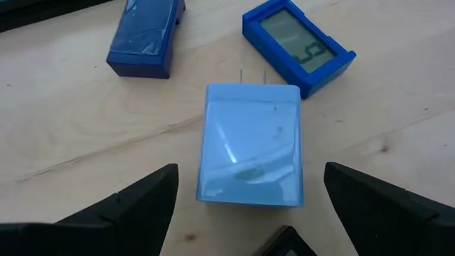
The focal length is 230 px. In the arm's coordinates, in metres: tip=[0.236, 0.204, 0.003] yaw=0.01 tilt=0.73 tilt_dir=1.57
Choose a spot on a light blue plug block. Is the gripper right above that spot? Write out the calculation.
Light blue plug block: pixel (250, 145)
Spot straight below the gripper: (250, 170)
Offset right in the image ≈ -0.001 m
Offset up in the image ≈ 0.010 m
Image right, in the arm's axes = (cos(yaw), sin(yaw)) = (cos(0.01), sin(0.01)) = (1.000, 0.010)
Image up, in the arm's axes = (-sin(yaw), cos(yaw)) = (-0.010, 1.000)
Move = offset right · image right + offset up · image up = -0.001 · (1.000, 0.010) + 0.010 · (-0.010, 1.000) = (-0.001, 0.010) m
New position = tip + move = (0.236, 0.204) + (-0.001, 0.010) = (0.235, 0.214) m
Distance to move = √((-0.001)² + 0.010²) = 0.010 m
Lined up (within 0.02 m)? 0.010 < 0.02, so yes
